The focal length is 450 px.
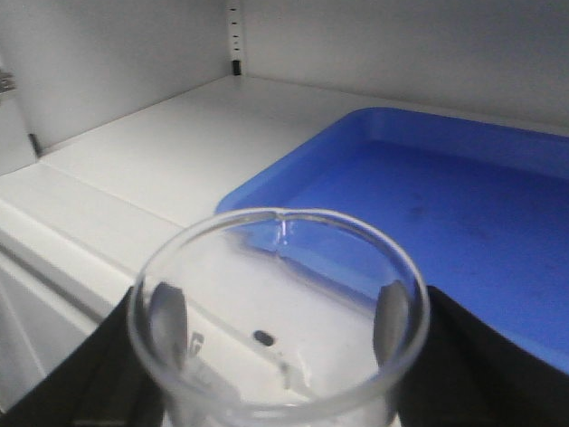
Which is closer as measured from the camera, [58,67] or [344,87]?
[58,67]

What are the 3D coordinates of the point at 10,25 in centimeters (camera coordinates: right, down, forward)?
(-28.4, -19.5, 45.9)

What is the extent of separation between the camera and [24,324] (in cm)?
47.0

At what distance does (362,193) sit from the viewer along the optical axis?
0.40 meters

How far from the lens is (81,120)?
0.56m

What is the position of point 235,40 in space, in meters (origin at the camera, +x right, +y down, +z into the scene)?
(-0.078, -0.278, 0.710)

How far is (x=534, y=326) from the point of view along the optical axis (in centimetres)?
26.8

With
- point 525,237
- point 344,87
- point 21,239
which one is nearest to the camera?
point 525,237

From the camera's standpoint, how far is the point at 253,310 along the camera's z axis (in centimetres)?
21.2

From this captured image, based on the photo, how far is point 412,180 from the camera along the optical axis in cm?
41.5

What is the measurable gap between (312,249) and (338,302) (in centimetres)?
14.7

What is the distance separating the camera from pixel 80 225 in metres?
0.39

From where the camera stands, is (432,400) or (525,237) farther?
(525,237)

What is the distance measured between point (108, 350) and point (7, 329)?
0.54 m

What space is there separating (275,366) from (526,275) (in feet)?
0.61

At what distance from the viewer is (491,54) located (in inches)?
20.03

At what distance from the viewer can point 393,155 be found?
45.7 centimetres

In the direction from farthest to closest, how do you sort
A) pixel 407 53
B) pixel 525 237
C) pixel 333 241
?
pixel 407 53 > pixel 525 237 > pixel 333 241

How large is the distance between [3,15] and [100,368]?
1.654 ft

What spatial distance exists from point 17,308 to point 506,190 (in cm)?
48.5

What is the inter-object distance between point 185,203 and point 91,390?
13.64 inches

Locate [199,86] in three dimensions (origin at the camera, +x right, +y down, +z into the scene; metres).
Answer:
(-0.133, -0.199, 0.694)
